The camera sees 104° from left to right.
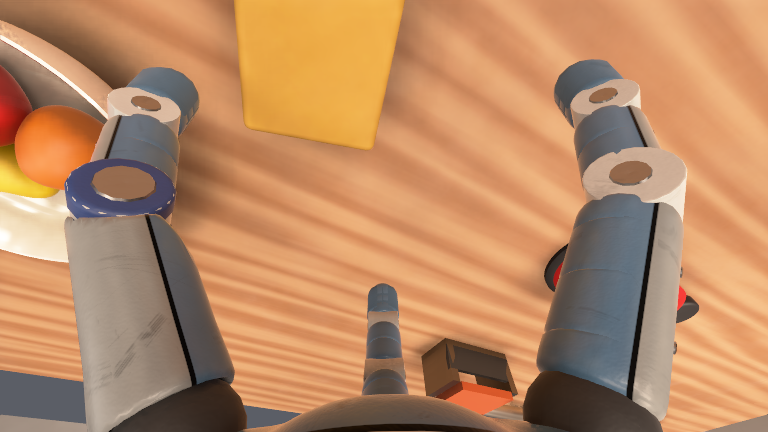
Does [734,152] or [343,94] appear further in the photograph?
[734,152]

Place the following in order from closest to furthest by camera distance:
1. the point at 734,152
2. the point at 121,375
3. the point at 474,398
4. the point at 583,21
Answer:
the point at 121,375 < the point at 583,21 < the point at 734,152 < the point at 474,398

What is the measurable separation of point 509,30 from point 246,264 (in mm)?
298

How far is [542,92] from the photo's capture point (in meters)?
0.207

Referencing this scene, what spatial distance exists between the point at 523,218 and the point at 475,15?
6.89 inches

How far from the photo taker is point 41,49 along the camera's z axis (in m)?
0.149

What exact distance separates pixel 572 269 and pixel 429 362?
0.418 metres

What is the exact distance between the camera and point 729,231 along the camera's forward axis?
0.981 feet

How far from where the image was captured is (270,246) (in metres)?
0.295

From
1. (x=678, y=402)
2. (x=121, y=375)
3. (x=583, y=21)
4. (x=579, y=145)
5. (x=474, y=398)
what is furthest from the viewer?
(x=678, y=402)

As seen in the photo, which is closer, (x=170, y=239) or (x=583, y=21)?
(x=170, y=239)

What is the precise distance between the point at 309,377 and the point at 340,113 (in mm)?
471

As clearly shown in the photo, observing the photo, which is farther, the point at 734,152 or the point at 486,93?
the point at 734,152

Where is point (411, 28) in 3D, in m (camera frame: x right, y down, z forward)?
(0.016, -0.112, 0.181)

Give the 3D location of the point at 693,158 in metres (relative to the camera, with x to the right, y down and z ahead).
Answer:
(0.249, -0.046, 0.244)

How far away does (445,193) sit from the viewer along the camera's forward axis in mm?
260

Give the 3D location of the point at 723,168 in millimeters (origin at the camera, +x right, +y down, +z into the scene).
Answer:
(281, -39, 251)

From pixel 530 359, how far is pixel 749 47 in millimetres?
428

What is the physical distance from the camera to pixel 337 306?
362mm

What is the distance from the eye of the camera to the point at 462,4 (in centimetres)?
17.4

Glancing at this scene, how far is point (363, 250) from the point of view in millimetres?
302

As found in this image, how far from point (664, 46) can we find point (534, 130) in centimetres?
8.5

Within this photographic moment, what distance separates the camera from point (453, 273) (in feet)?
1.079
